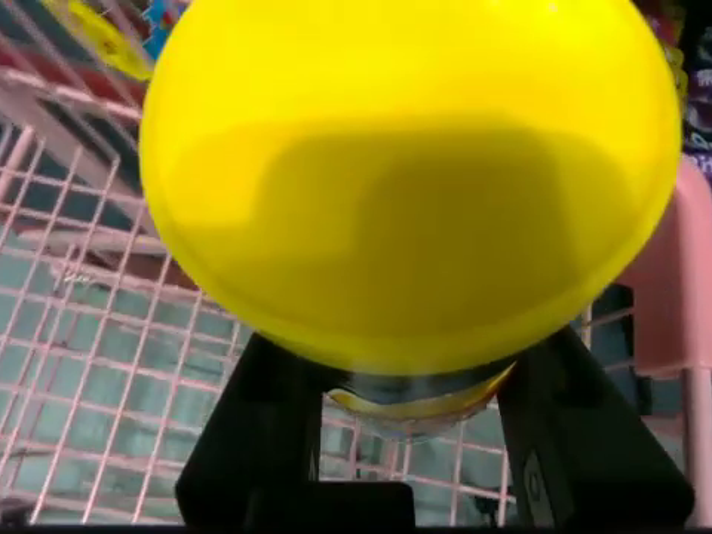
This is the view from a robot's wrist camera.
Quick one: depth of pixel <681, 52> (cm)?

44.4 cm

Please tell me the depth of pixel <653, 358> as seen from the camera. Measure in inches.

6.4 in

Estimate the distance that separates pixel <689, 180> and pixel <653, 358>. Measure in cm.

6.4 cm

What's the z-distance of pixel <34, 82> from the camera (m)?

0.259 m

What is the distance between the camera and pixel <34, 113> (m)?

0.308 m

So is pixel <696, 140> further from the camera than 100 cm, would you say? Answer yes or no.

No

